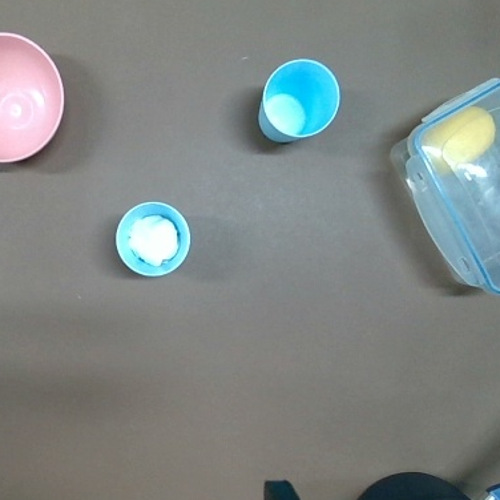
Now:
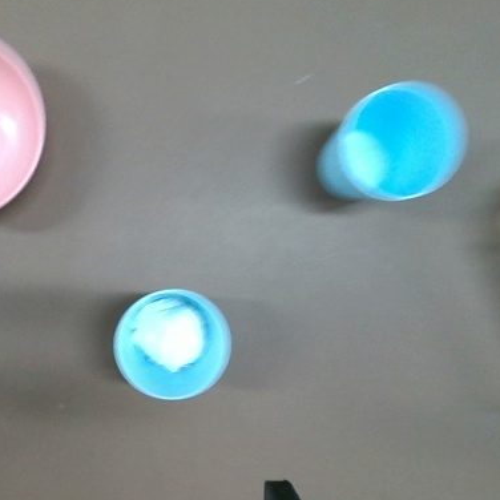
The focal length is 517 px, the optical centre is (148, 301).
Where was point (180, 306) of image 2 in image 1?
[160, 220]
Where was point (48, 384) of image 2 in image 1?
[70, 282]
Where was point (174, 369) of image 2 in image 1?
[158, 263]
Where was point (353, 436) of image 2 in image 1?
[287, 314]
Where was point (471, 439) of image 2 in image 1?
[372, 314]
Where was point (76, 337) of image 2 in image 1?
[89, 247]
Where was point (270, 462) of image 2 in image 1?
[229, 334]
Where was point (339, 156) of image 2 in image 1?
[266, 111]
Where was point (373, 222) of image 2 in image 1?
[297, 159]
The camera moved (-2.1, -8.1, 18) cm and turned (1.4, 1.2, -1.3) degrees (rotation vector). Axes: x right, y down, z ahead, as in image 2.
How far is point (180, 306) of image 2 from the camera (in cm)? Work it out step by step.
Same point in image 1: (160, 220)
Lens distortion: small
With the camera's turn undone = (160, 220) rotated by (-1.4, -1.2, 1.3) degrees = (151, 233)
Shift in y = 233 - 306 = -73 px
Pixels from centre = 233 - 301 = -68 px
Depth = (focal length * move down - pixels from centre * move ahead) / shift = (517 * (-8.1) - (-68) * 18) / (-73) = (-4187.7 - (-1224)) / (-73) = -2963.7 / (-73) = 40.6 cm
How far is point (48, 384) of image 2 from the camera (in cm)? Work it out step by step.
Same point in image 1: (70, 282)
Lens distortion: small
With the camera's turn undone = (70, 282) rotated by (-1.4, -1.2, 1.3) degrees = (59, 293)
Shift in y = 293 - 384 = -91 px
Pixels from centre = 293 - 301 = -8 px
Depth = (focal length * move down - pixels from centre * move ahead) / shift = (517 * (-8.1) - (-8) * 18) / (-91) = (-4187.7 - (-144)) / (-91) = -4043.7 / (-91) = 44.4 cm
